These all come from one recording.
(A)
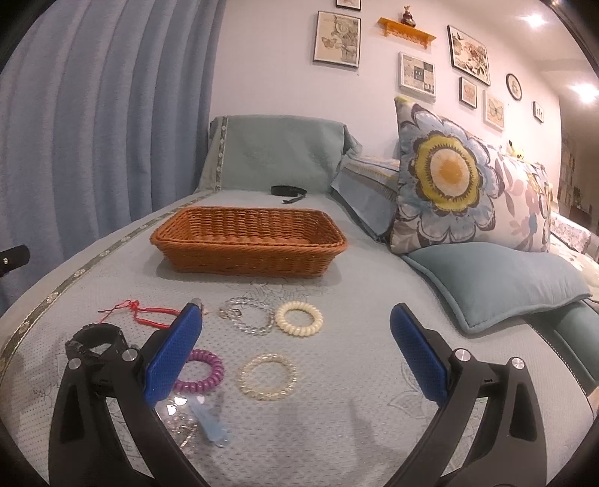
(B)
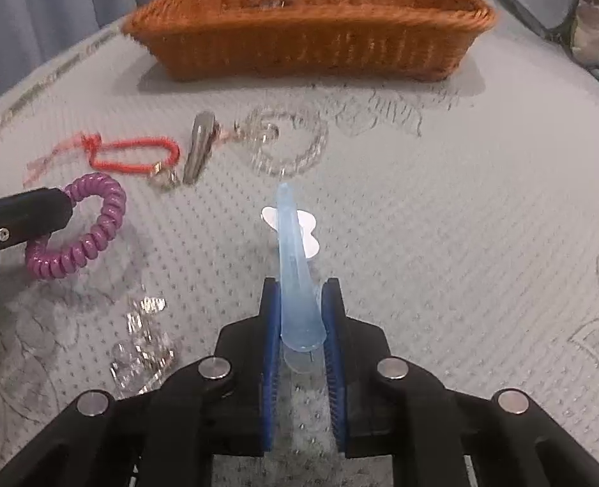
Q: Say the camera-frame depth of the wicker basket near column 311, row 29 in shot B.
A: Maybe 24.0 cm.
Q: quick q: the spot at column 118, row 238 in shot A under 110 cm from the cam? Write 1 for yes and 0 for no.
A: 1
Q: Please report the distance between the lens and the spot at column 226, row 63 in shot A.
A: It's 113.5 cm away.
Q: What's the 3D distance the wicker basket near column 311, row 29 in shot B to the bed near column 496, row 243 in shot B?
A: About 18.3 cm.
